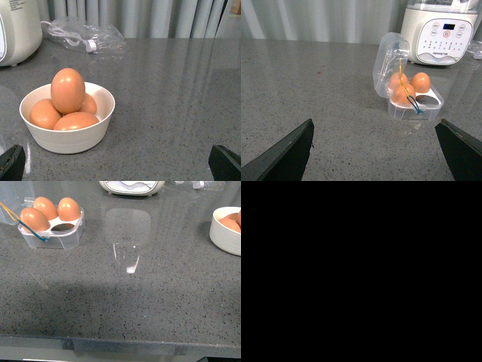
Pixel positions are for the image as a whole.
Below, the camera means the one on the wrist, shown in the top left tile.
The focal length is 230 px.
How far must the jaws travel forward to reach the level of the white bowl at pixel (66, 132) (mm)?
About 113 millimetres.
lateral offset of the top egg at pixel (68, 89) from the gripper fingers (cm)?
Left 4 centimetres.
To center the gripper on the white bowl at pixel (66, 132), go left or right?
Left.
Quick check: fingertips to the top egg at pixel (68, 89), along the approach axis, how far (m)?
About 0.16 metres.
